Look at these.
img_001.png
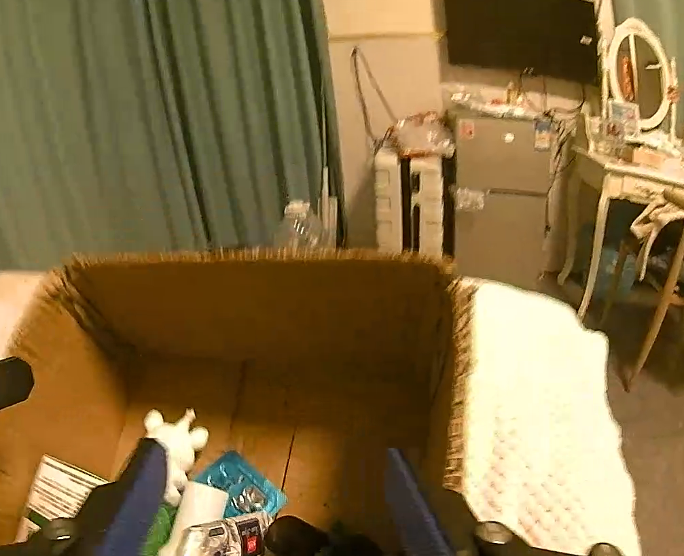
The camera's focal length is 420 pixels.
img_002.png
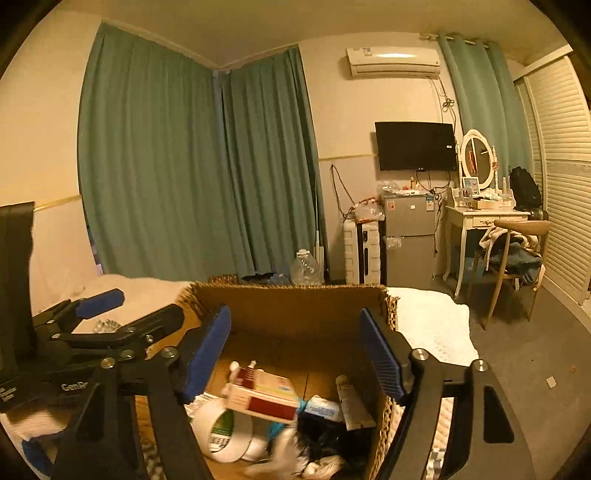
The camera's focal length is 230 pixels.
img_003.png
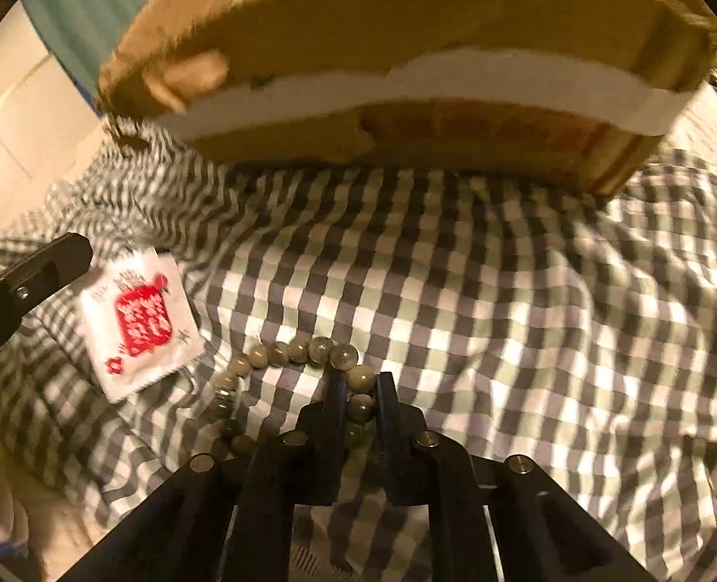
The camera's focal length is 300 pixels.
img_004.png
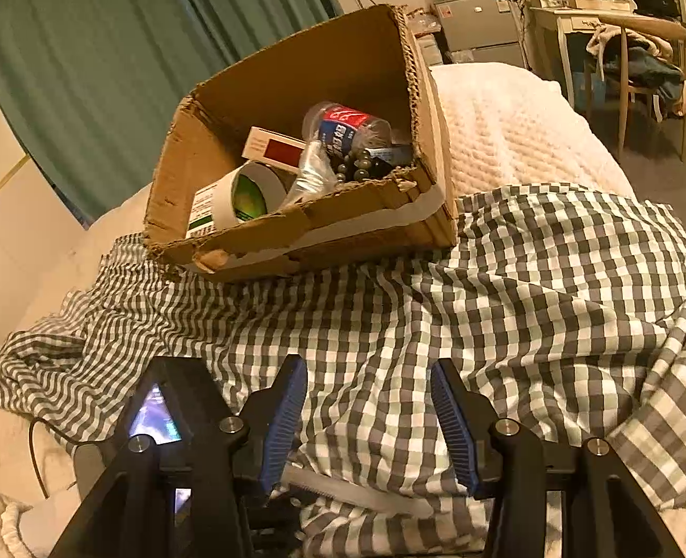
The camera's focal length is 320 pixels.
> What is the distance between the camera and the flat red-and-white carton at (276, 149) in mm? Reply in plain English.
Estimated at 266mm.
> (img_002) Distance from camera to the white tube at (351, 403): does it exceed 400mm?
No
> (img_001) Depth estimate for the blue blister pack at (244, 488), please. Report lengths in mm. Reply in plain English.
271mm or so.
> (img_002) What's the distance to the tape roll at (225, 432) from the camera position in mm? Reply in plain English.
Looks like 200mm.
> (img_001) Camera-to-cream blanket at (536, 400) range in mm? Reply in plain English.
318mm, roughly.
